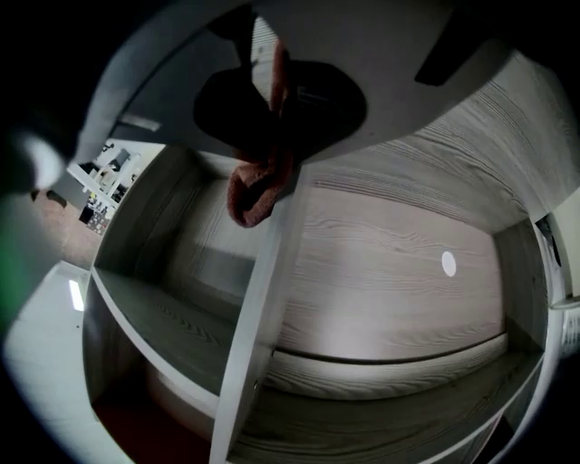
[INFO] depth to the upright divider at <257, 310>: 5.8 centimetres
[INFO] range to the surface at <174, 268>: 21.3 centimetres
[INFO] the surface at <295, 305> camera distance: 17.1 centimetres
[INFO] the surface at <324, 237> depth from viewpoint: 21.0 centimetres
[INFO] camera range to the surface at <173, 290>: 19.5 centimetres
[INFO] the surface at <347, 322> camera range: 15.5 centimetres
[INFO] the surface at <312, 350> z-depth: 14.4 centimetres
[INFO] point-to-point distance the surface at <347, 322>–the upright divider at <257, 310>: 15.8 centimetres
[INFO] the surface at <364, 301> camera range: 16.4 centimetres
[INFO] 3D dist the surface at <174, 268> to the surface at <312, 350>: 27.2 centimetres
